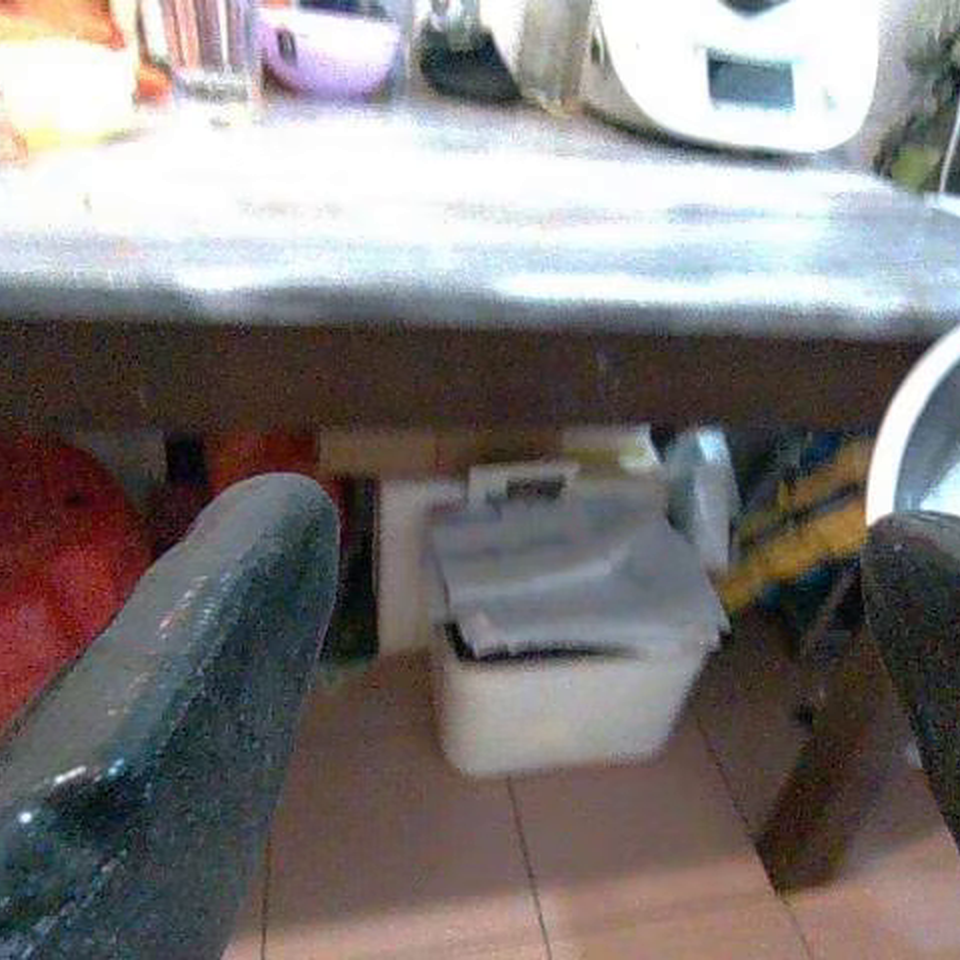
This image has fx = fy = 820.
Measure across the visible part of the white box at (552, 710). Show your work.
Real span ≈ 28.9 cm
Edge pixels: (439, 706), (679, 715)
Span in pixels = √((679 − 439)² + (715 − 706)²) = 240 px
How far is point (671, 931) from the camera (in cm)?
84.9
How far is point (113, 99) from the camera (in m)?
0.518
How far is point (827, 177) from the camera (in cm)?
73.7
